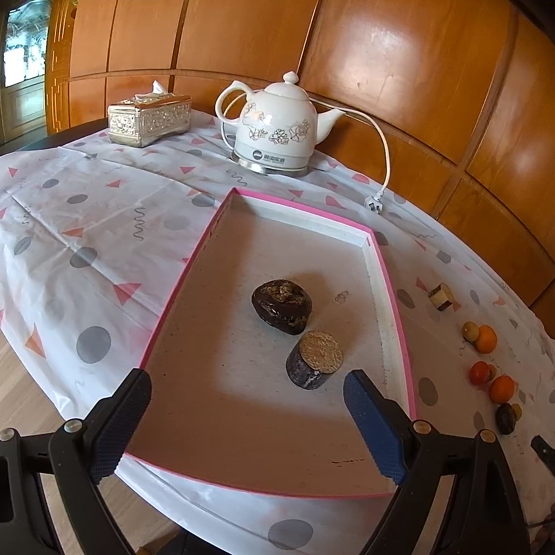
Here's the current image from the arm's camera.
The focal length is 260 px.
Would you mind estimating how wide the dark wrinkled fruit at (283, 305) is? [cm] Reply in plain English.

In reality, the dark wrinkled fruit at (283, 305) is 4.6 centimeters wide.

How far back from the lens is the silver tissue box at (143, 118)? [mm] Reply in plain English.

From the viewpoint of this photo, the silver tissue box at (143, 118) is 396 millimeters away.

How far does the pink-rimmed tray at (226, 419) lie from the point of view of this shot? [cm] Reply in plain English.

Measured from the camera, the pink-rimmed tray at (226, 419) is 15.4 centimeters away.

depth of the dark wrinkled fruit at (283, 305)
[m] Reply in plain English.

The depth of the dark wrinkled fruit at (283, 305) is 0.193 meters.

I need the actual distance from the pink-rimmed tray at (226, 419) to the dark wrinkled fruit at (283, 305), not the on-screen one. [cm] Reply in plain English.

Straight-line distance, the pink-rimmed tray at (226, 419) to the dark wrinkled fruit at (283, 305): 9.0 centimeters.

